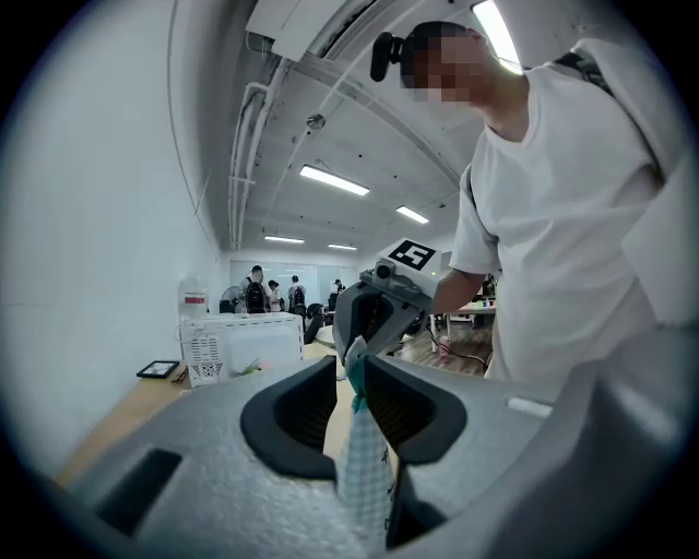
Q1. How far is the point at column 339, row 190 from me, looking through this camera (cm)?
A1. approx. 392.6 centimetres

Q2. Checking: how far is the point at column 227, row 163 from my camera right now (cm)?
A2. approx. 217.0 centimetres

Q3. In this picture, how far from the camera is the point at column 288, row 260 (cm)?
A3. approx. 540.4 centimetres

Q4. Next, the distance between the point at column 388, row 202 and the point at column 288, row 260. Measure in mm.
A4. approx. 3685 millimetres

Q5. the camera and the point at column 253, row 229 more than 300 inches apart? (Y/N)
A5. N

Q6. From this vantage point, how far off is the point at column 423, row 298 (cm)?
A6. approx. 20.0 centimetres

